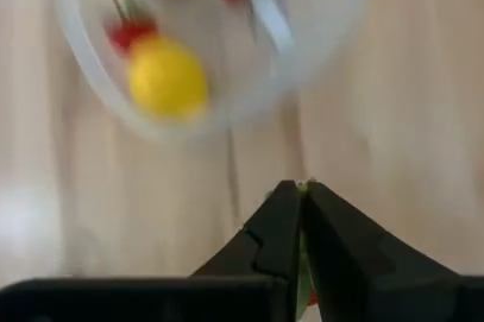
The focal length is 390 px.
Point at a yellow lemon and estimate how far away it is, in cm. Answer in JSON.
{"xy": [165, 73], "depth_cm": 22.3}
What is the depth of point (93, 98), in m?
0.299
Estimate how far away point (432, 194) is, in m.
0.227
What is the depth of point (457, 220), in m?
0.223
